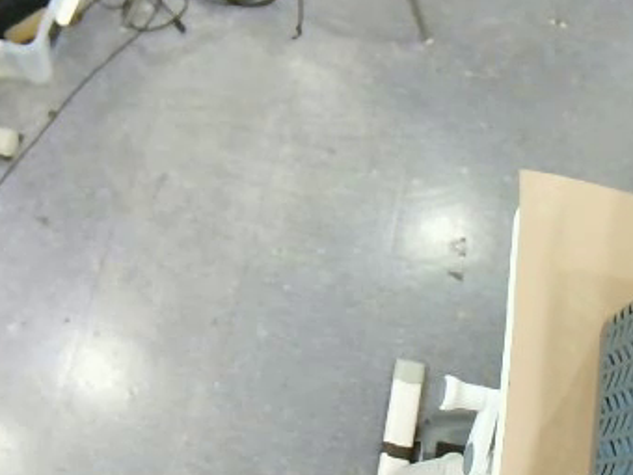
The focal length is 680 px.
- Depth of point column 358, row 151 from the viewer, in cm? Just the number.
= 152
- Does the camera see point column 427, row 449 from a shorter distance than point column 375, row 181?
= yep
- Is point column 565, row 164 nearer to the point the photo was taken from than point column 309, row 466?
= nope
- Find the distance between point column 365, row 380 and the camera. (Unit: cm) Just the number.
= 133
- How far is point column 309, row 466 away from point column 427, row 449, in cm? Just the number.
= 23
